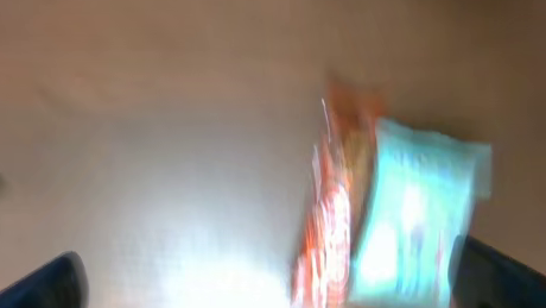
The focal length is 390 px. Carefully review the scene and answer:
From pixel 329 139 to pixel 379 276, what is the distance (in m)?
0.123

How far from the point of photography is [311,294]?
1.155 feet

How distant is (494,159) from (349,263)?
0.148 metres

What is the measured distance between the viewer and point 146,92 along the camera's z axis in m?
0.309

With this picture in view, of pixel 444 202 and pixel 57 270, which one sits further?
pixel 444 202

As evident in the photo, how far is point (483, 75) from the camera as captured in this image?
0.310 m

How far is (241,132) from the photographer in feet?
1.043

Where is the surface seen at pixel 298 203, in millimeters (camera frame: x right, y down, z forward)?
(21, 42, 333)

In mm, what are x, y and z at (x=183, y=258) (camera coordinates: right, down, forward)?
(-80, 93, 343)

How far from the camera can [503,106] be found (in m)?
0.316

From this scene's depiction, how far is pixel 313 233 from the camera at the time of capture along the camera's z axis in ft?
1.111

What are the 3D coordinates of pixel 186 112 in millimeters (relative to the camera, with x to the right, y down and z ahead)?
(-71, -34, 313)

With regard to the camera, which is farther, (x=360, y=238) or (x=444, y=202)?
(x=360, y=238)

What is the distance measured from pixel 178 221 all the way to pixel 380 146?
0.181m

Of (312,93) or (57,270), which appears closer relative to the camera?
(57,270)

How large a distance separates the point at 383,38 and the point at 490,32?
3.28 inches

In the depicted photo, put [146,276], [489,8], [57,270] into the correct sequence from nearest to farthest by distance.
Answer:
[57,270] → [489,8] → [146,276]

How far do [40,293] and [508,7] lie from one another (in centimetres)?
34.9

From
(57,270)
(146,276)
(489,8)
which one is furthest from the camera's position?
(146,276)

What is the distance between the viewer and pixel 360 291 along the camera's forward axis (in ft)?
1.144

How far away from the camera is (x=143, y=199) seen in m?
0.330

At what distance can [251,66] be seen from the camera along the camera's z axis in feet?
1.002

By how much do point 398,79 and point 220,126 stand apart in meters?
0.149
